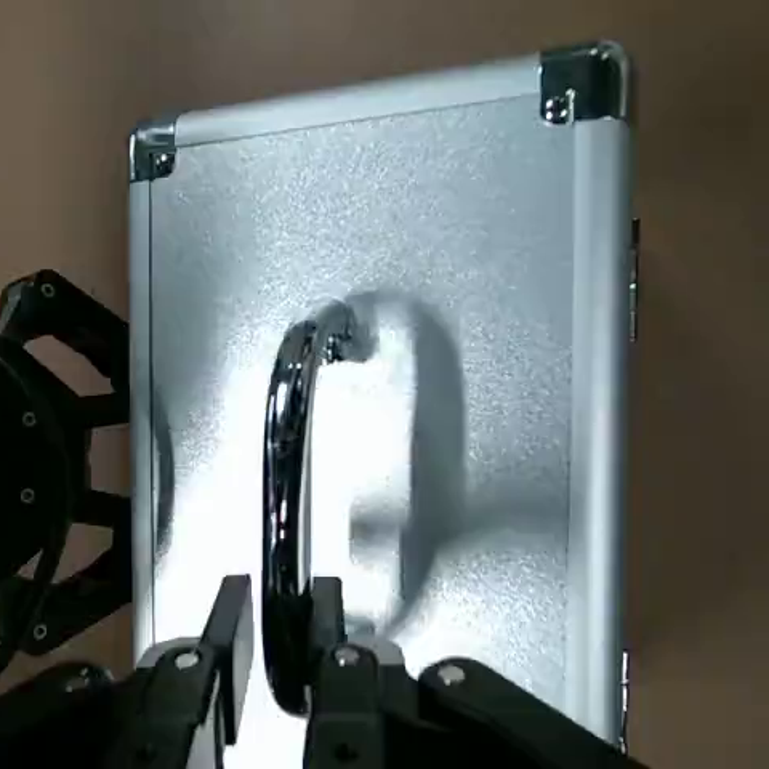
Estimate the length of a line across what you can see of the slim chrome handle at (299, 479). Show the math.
True size: about 9.7 cm
Endpoints: (266, 672), (330, 303)
Size in pixels = sqrt((330 - 266)^2 + (672 - 303)^2) = 375 px
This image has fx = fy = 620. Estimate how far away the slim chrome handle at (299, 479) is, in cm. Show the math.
Depth = focal length * true size / size in pixels = 620 * 9.7 / 375 = 16.0 cm
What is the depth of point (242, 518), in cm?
19.3
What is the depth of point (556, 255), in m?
0.16
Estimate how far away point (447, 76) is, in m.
0.17
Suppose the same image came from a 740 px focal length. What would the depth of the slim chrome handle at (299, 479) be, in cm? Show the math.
Depth = focal length * true size / size in pixels = 740 * 9.7 / 375 = 19.1 cm
